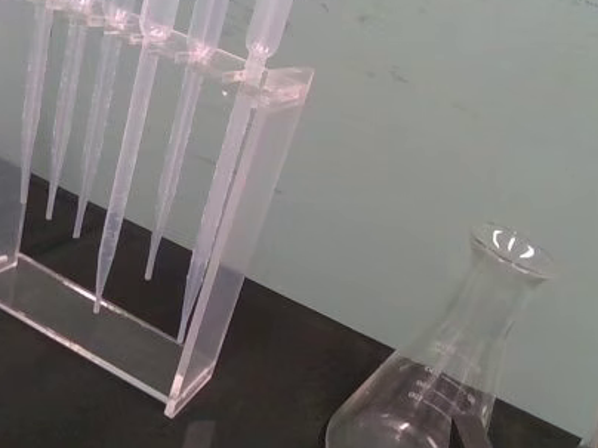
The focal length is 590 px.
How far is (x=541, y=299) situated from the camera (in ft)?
2.114

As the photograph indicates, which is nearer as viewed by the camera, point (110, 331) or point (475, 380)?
point (475, 380)

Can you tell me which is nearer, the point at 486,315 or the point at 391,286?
the point at 486,315

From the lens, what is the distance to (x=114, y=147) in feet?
2.533

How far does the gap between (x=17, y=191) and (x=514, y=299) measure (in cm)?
28.0

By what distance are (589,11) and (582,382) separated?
1.298 ft

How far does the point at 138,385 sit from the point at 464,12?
0.480 metres

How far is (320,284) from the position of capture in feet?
2.416

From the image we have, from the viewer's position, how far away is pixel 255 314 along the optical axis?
1.376 ft

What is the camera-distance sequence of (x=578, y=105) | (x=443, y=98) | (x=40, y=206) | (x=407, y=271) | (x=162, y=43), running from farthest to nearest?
1. (x=407, y=271)
2. (x=443, y=98)
3. (x=578, y=105)
4. (x=40, y=206)
5. (x=162, y=43)

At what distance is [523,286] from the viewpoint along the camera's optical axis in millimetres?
253

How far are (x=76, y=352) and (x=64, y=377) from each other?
0.020 meters

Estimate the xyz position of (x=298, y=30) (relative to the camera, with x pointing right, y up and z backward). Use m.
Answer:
(-0.001, 0.217, -0.658)

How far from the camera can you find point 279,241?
2.434ft

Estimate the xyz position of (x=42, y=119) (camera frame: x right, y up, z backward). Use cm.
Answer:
(-34.8, 14.2, -78.9)

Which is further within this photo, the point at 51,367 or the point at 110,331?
the point at 110,331

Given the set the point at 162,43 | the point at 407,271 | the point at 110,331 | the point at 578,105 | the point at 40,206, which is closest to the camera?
the point at 162,43

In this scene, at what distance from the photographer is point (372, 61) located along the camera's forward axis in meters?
0.636

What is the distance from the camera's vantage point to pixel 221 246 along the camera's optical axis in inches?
10.48

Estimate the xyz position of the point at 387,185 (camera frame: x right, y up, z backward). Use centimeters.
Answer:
(10.1, 4.4, -66.9)

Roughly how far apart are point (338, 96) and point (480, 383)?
44.9 cm

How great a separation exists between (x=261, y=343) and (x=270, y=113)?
189 millimetres

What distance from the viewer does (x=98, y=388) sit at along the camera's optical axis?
311 mm
